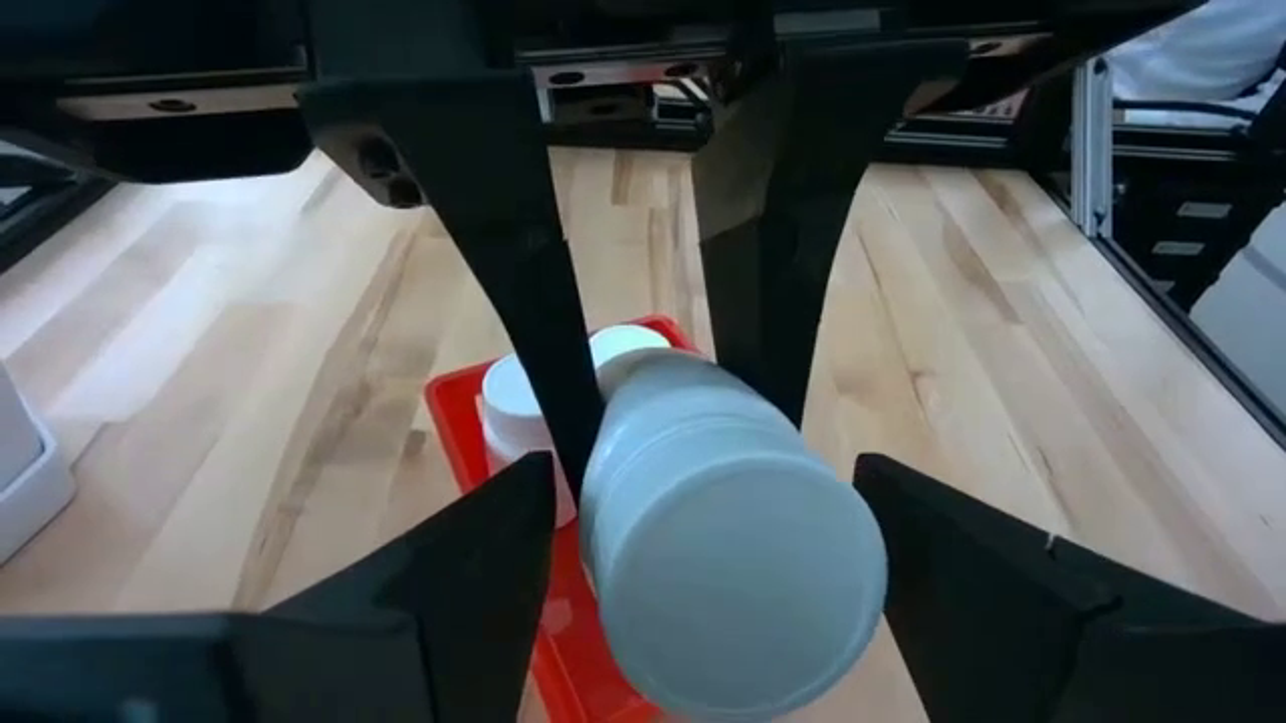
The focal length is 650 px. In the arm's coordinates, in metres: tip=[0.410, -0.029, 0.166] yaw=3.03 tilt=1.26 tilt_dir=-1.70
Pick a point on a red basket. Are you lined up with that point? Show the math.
Red basket: pixel (587, 693)
Where the gripper would land if lowered straight down: (708, 480)
Offset right in the picture ≈ -0.021 m
Offset up in the picture ≈ 0.036 m (as if seen from straight overhead; perspective puts the point's pixel below the landing spot)
Picture right, in the arm's axes = (cos(yaw), sin(yaw)) = (cos(3.03), sin(3.03)) = (-0.994, 0.111)
Picture up, in the arm's axes = (-sin(yaw), cos(yaw)) = (-0.111, -0.994)
Move = offset right × picture right + offset up × picture up = -0.021 × (-0.994, 0.111) + 0.036 × (-0.111, -0.994) = (0.017, -0.038) m
Goal = tip + move = (0.410, -0.029) + (0.017, -0.038) = (0.427, -0.067) m
Distance to move = √(0.017² + (-0.038)²) = 0.042 m
Lined up (within 0.02 m)? 0.042 ≥ 0.02, so no
